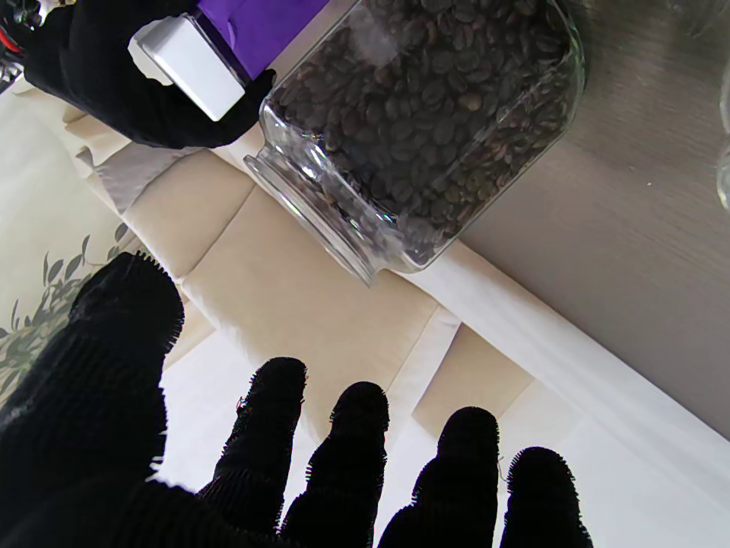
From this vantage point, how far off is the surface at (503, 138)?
That's 19.3 cm.
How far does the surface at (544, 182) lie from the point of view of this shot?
Close to 31.3 cm.
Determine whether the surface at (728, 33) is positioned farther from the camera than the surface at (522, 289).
no
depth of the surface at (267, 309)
I'd say 52.8 cm.
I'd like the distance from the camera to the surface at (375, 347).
Its depth is about 47.8 cm.
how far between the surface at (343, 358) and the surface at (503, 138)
roughly 33.5 cm
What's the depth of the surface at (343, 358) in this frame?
I'd estimate 47.7 cm.
